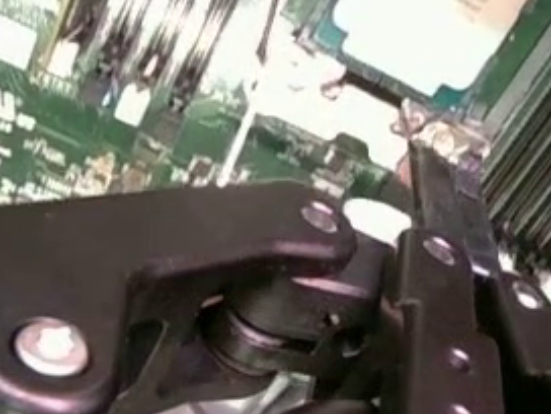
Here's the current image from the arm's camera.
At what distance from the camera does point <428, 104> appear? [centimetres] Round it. About 22 cm.
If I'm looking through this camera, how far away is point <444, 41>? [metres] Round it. About 0.21 m.
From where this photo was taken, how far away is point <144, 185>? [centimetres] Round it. About 25 cm.
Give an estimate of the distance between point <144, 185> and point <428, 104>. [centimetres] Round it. About 9 cm.
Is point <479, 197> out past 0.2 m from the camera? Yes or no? No.
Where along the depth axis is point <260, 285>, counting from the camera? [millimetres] About 106 mm.
